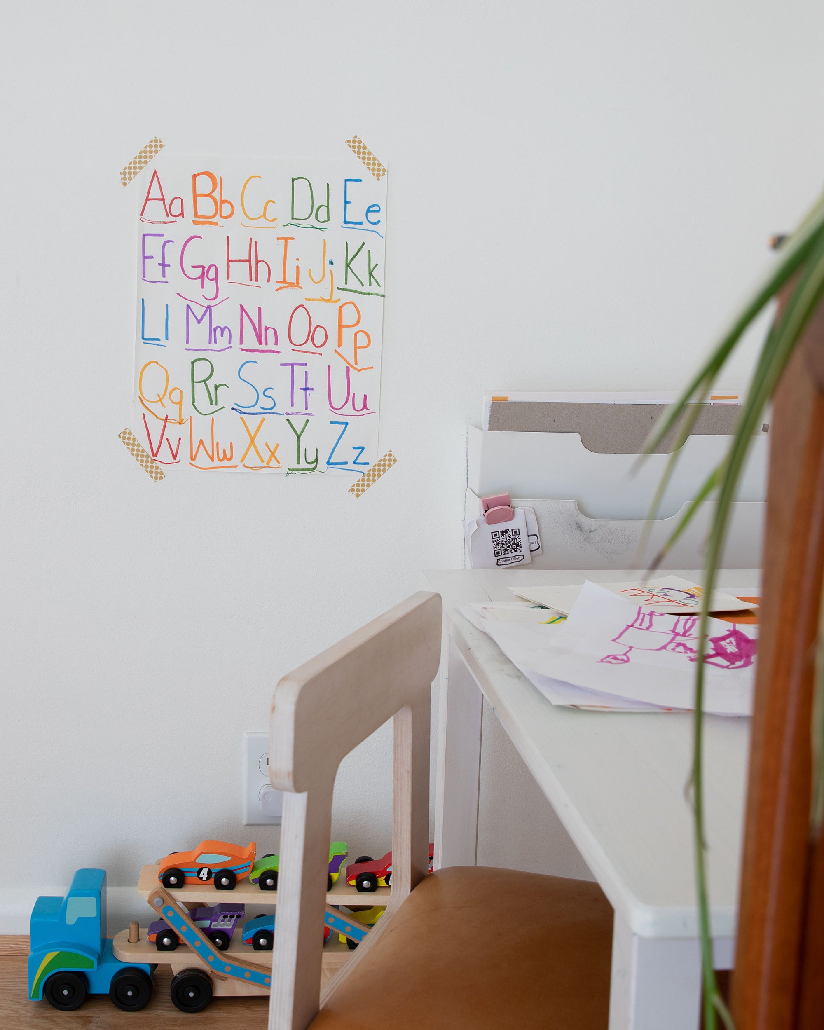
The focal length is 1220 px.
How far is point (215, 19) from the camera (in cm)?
139.5
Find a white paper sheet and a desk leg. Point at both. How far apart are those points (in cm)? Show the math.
White paper sheet: pixel (258, 311), depth ≈ 143.0 cm
Desk leg: pixel (457, 765), depth ≈ 117.4 cm
Gap in the image plane ≈ 53.1 cm
Depth gap = 143.0 - 117.4 = 25.6 cm
Distance = √(gap in the image plane² + depth gap²) = √(53.1² + 25.6²) = 58.9 cm
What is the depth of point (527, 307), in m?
1.465
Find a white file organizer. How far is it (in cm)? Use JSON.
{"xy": [614, 499], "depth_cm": 137.8}
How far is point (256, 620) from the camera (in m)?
1.481
